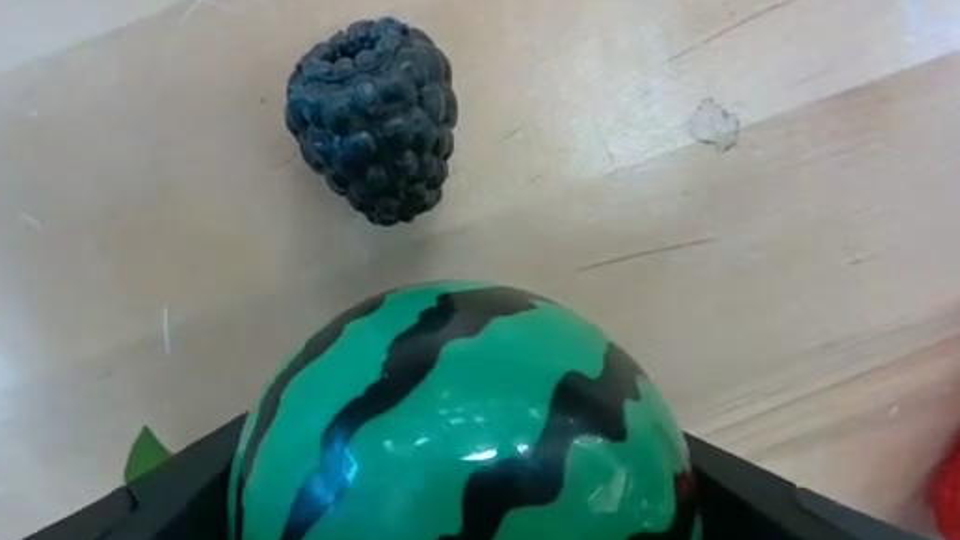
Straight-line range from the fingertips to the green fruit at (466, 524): 0.046 m.
